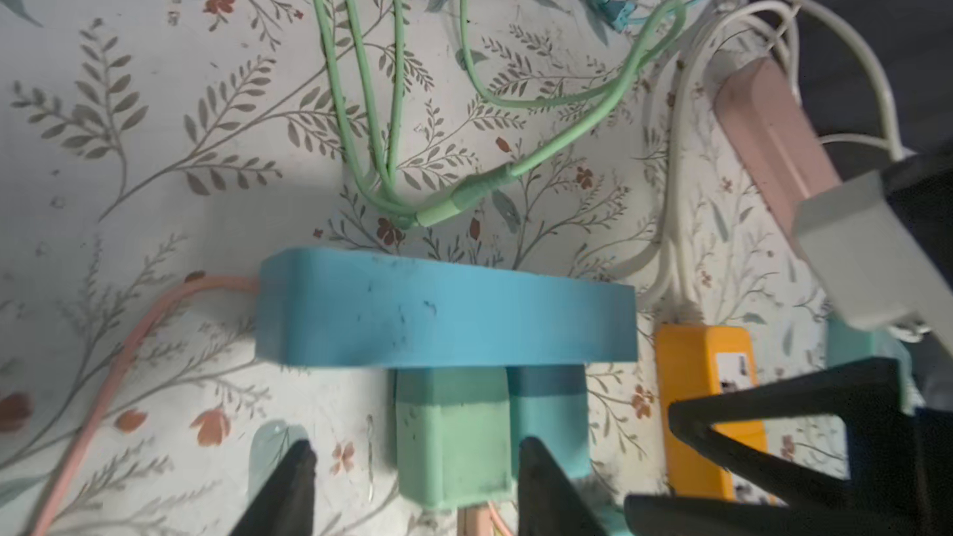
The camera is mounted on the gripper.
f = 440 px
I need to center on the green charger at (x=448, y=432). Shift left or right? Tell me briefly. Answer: Right for the green charger at (x=448, y=432).
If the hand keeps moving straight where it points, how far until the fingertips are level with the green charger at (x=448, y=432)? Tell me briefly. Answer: Looks like 1.8 inches.
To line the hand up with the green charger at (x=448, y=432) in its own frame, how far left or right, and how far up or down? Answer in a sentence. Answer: It's 0.5 inches right and 1.9 inches down.
